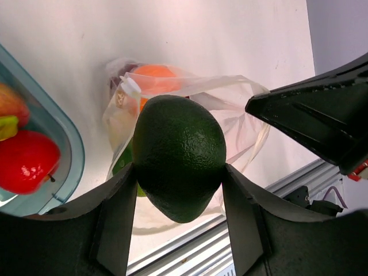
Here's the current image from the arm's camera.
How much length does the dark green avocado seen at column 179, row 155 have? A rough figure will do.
About 3 inches
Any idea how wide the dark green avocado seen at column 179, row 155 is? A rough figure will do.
About 2 inches
